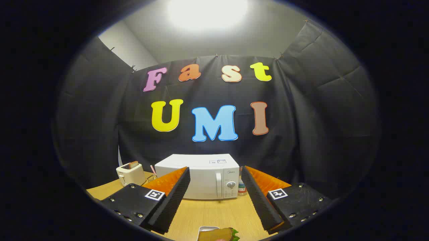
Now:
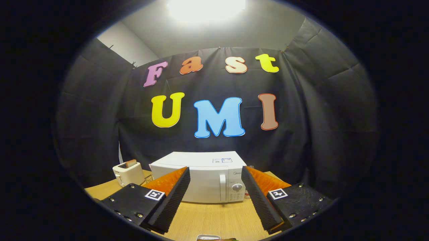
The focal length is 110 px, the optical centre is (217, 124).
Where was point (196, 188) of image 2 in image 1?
[195, 186]
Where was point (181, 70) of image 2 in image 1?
[180, 77]
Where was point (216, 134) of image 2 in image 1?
[212, 138]
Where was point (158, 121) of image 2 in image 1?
[157, 125]
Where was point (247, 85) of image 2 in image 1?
[241, 94]
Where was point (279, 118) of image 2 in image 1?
[270, 124]
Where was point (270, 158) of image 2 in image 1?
[261, 160]
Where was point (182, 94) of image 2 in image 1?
[181, 101]
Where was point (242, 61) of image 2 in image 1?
[238, 70]
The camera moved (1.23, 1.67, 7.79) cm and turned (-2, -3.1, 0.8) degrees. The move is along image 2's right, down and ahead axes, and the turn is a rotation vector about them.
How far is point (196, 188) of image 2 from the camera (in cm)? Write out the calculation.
In image 1: (195, 186)
Lens distortion: too large to triangulate
Depth by eye ≈ 36.3 cm
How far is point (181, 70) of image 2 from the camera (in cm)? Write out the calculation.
In image 1: (180, 77)
Lens distortion: too large to triangulate
Depth by eye ≈ 86.5 cm
